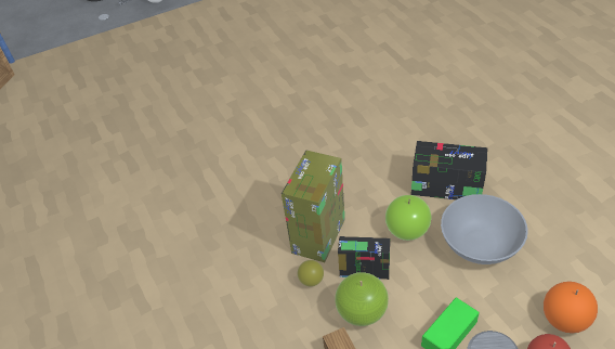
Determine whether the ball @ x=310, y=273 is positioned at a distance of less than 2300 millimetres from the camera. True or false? true
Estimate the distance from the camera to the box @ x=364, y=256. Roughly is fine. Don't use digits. nine hundred fifty-five millimetres
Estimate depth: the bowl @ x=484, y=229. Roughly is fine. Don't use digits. one thousand forty-two millimetres
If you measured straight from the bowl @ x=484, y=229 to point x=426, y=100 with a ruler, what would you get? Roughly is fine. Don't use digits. three hundred fifty-six millimetres
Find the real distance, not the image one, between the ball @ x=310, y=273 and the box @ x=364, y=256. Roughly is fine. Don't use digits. ninety millimetres
